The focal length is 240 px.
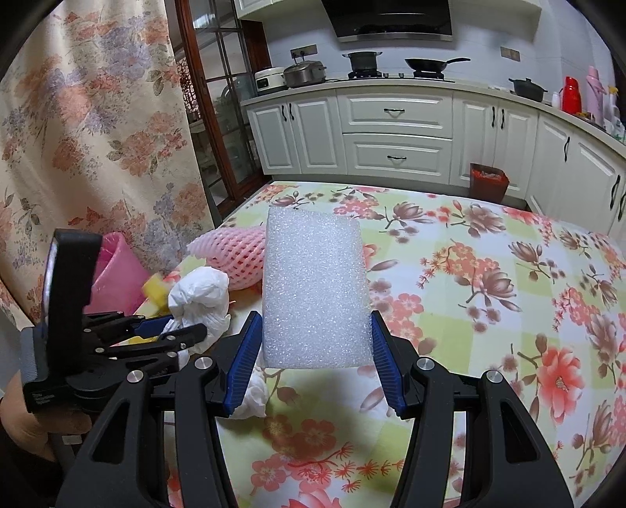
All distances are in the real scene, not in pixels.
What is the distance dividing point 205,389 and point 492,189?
59.39 inches

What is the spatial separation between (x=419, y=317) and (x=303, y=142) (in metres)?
1.713

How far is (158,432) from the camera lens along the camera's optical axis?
5.0 cm

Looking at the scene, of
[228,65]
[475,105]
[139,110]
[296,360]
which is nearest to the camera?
[296,360]

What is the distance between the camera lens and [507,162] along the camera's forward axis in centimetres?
105.8

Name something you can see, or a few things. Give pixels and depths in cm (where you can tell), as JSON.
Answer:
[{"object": "white foam block", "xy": [313, 289], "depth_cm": 10.6}, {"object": "flowered curtain", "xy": [90, 129]}, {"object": "small red bin", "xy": [488, 181], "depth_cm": 104.6}]

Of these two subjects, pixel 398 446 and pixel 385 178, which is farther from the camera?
pixel 385 178

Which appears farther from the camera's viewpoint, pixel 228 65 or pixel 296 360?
pixel 228 65

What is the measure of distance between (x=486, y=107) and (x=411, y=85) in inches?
18.69

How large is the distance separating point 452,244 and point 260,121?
1.823 metres

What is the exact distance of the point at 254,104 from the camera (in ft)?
5.085

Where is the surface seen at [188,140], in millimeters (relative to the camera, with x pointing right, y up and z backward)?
(-351, 329, -548)

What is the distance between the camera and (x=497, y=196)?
1.070m

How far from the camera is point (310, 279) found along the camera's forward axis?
0.108m

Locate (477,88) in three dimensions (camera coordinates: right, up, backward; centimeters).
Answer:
(91.5, 95.9, -86.3)

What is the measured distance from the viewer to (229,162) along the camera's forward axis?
179.2 centimetres

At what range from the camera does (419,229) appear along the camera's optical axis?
0.306m

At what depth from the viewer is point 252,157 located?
6.710 feet
